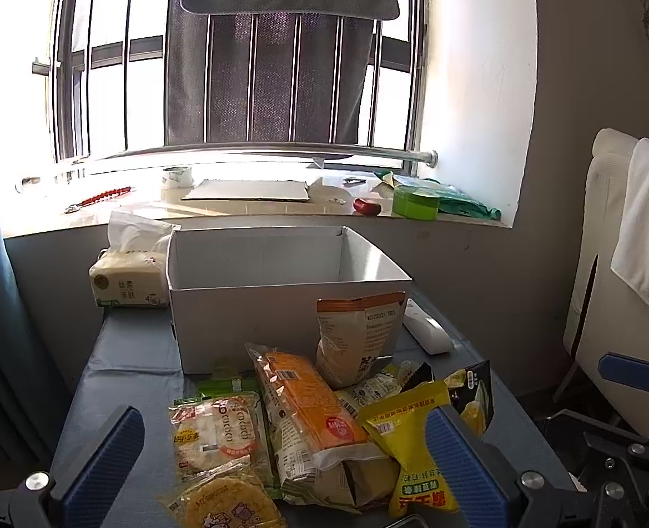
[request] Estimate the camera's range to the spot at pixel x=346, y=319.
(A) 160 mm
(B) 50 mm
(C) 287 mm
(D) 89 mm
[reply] C
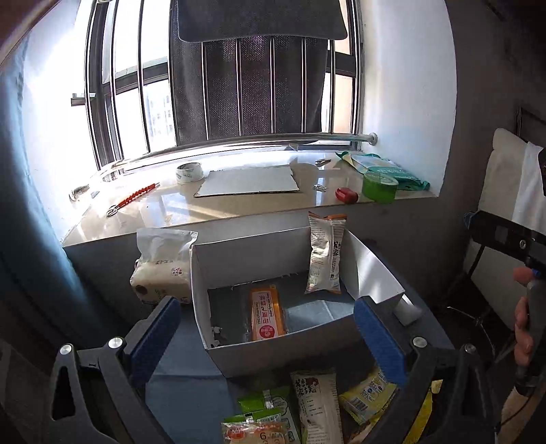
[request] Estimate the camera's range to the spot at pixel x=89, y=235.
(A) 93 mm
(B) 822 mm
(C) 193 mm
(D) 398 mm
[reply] D
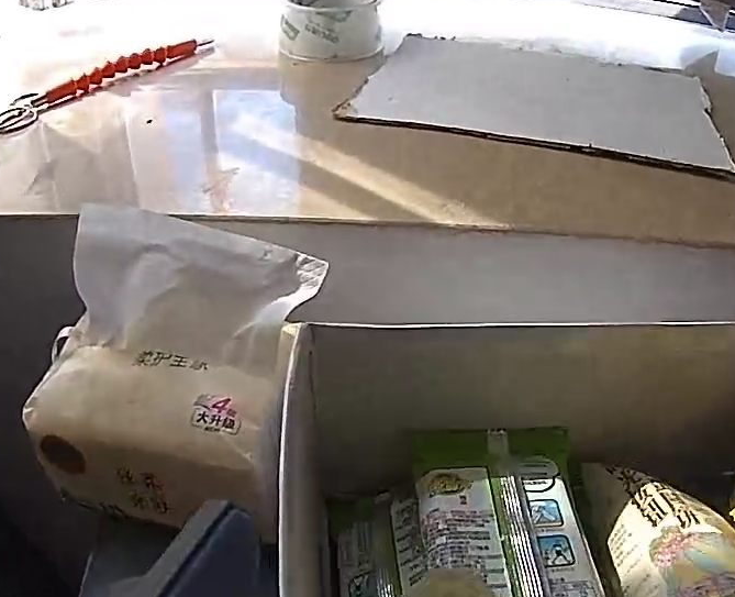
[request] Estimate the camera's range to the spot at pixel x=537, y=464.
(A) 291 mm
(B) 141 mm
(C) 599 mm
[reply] A
